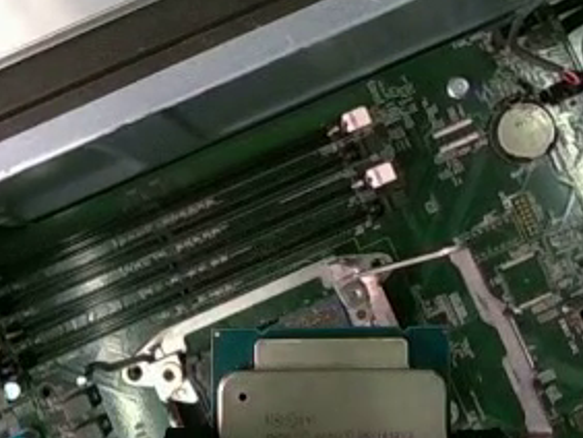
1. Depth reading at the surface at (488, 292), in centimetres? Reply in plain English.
The distance between the lens and the surface at (488, 292) is 29.2cm.
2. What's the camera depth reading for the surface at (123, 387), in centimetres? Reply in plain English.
From where the picture was taken, the surface at (123, 387) is about 29.4cm away.
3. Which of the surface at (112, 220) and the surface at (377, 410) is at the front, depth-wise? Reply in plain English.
For the surface at (112, 220) versus the surface at (377, 410), closer to the camera is the surface at (377, 410).
